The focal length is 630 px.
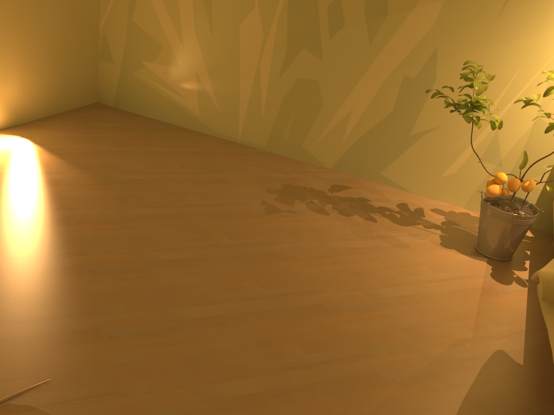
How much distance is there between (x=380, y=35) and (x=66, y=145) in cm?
175

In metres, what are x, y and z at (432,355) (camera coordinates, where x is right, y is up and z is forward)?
(0.52, -0.50, 2.11)

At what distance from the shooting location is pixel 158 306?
214 cm

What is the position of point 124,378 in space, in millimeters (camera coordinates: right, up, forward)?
(-430, -484, 1788)

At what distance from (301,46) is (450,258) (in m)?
1.45

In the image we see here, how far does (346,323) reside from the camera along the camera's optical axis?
7.26 ft

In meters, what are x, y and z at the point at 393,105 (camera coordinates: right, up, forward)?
(0.63, 0.55, 3.38)

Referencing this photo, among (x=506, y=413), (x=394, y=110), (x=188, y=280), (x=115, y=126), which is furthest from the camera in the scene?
(x=115, y=126)

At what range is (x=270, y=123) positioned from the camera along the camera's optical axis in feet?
12.1

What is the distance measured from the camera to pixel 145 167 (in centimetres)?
323

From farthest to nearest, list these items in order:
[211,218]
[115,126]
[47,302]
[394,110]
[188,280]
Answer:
[115,126]
[394,110]
[211,218]
[188,280]
[47,302]

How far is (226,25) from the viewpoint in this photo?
3595 millimetres

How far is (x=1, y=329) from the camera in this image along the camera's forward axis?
1.90 m

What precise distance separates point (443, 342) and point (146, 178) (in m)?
1.65

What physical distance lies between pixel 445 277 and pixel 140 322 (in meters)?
1.31

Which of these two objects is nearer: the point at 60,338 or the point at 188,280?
the point at 60,338

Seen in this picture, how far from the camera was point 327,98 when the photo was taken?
3513mm

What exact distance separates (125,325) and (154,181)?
1.19 m

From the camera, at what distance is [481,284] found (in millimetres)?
2635

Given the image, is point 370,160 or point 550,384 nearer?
point 550,384

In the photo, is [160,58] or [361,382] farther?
[160,58]

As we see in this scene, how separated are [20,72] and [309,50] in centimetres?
156

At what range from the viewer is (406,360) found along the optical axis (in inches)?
81.4
